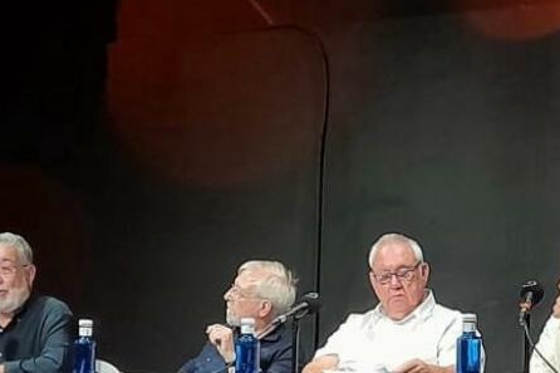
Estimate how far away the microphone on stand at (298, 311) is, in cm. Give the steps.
Edge pixels: (271, 324), (320, 300)
Actual span ≈ 14.1 cm
Span in the image = sqrt((320 - 271)^2 + (324 - 300)^2) = 55 px
Focal length ≈ 1460 px
Depth = focal length * actual span / span in the image = 1460 * 14.1 / 55 = 374.3 cm
